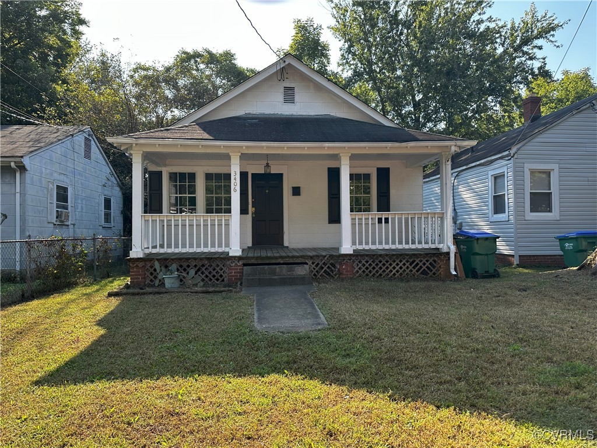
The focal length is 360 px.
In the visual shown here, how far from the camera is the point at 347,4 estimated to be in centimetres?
2531

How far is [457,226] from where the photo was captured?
1334 centimetres

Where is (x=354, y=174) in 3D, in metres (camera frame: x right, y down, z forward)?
(1.59, -1.39, 10.12)

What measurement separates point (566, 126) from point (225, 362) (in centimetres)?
1226

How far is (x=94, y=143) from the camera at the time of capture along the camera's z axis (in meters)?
14.1

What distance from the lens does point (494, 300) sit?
6.14 m

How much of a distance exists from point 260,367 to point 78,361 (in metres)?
1.94

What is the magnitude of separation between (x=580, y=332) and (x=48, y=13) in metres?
29.7

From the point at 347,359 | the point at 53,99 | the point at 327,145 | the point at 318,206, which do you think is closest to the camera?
the point at 347,359

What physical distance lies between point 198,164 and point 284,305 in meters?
5.41

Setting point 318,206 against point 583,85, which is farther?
point 583,85

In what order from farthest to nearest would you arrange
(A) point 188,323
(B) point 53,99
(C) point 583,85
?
(C) point 583,85 > (B) point 53,99 > (A) point 188,323

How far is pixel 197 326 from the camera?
4.85 m

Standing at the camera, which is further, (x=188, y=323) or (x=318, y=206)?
(x=318, y=206)

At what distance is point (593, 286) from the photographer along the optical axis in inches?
267

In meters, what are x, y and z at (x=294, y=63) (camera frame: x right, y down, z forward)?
(-0.11, -4.47, 9.98)

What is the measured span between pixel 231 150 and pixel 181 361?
16.5 feet

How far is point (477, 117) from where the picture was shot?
73.5 feet

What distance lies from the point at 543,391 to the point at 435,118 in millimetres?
22847

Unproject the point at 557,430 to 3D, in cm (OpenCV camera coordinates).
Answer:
(178, 142, 246)

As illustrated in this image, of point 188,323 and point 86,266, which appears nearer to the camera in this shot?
point 188,323

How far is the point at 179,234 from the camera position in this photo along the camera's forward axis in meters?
7.70

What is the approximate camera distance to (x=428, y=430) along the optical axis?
2.48 metres
